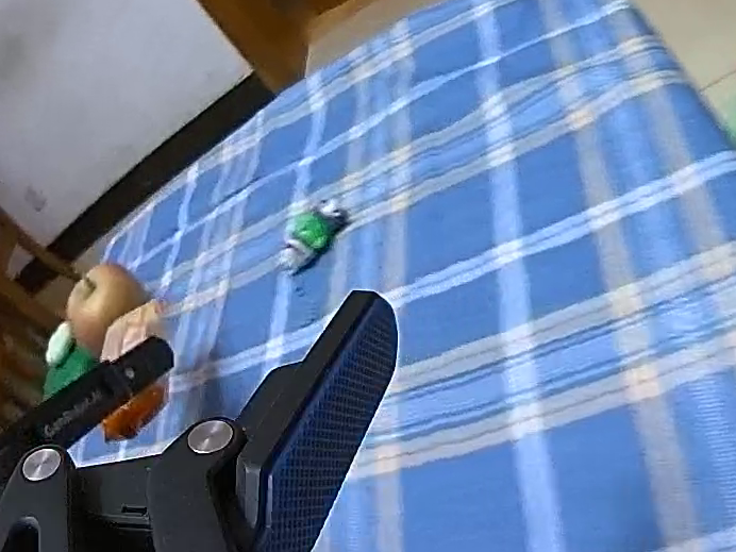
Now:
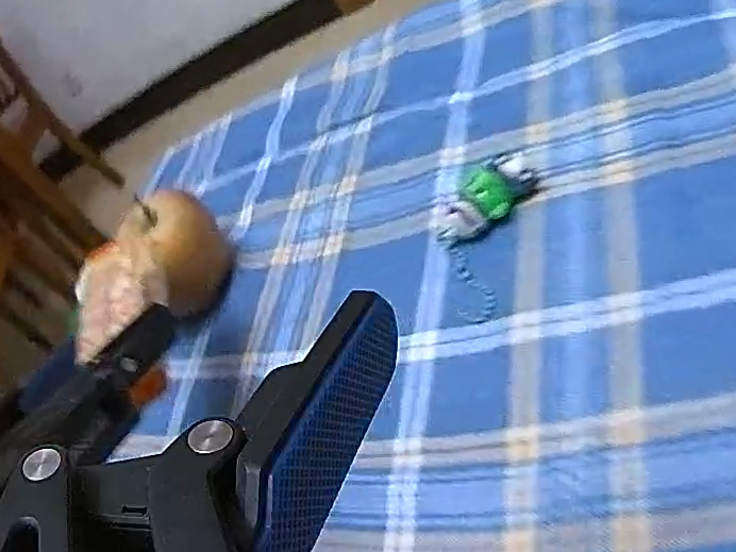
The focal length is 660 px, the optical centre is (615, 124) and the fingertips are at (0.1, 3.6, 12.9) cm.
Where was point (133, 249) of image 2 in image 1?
[79, 315]
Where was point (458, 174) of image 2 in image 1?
[297, 221]
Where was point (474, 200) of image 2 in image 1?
[300, 237]
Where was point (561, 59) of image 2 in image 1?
[371, 119]
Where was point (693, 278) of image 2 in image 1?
[436, 272]
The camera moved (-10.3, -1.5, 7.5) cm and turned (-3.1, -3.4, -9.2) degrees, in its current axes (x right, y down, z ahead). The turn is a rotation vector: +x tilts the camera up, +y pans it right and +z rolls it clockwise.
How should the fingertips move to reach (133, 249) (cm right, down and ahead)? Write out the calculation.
Match in image 1: (79, 315)
Lens distortion: too large to triangulate
Depth ≈ 22.9 cm
Right of the camera ≈ -21.2 cm
Down from the camera ≈ 5.5 cm
From the fingertips = (right, down, depth) - fingertips = (-21.2, 5.5, 22.9) - (0.1, 3.6, 12.9) = (-21.3, 1.9, 10.0) cm
Would closing now pinch that exact spot? no
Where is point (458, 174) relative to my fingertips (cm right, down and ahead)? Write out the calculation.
Match in image 1: (297, 221)
Lens distortion: too large to triangulate
Depth ≈ 31.2 cm
Right of the camera ≈ -7.6 cm
Down from the camera ≈ 2.4 cm
From the fingertips = (right, down, depth) - fingertips = (-7.6, 2.4, 31.2) - (0.1, 3.6, 12.9) = (-7.7, -1.2, 18.3) cm
Would closing now pinch that exact spot? no
